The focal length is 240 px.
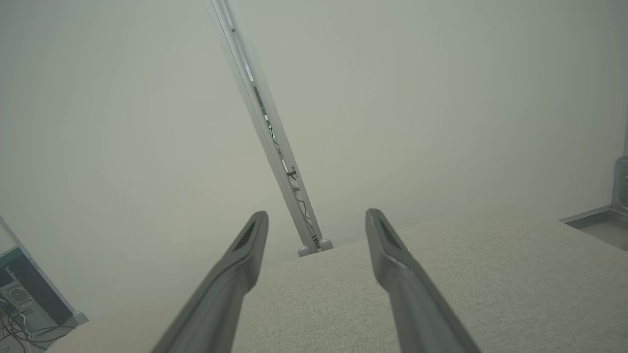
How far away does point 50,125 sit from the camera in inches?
26.13

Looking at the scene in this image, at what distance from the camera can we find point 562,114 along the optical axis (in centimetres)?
64.2

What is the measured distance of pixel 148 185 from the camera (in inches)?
28.55

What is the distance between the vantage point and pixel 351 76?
63.2cm

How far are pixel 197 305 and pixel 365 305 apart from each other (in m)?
0.295

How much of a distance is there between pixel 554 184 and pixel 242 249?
3.223ft

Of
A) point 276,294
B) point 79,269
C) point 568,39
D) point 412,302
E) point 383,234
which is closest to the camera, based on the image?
point 412,302

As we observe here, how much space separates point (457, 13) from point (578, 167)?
1.909ft

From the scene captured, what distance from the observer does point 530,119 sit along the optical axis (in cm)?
65.0

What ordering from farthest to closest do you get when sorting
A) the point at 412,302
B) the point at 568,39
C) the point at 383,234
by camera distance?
1. the point at 568,39
2. the point at 383,234
3. the point at 412,302

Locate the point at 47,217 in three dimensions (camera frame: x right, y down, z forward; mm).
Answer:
(-879, 70, 757)

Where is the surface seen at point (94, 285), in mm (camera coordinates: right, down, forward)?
(-792, 322, 844)

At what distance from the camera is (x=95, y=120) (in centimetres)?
66.1

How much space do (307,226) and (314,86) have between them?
0.414 meters

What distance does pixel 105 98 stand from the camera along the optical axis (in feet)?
2.113

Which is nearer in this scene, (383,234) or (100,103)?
(383,234)

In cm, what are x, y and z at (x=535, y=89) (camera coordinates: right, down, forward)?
(59.6, -28.6, 62.5)

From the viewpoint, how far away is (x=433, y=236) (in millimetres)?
422

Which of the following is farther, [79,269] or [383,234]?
[79,269]

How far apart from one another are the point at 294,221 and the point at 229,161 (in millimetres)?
265

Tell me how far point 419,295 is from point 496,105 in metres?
0.789

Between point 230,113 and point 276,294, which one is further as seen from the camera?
point 230,113

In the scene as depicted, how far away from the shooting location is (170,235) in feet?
2.558
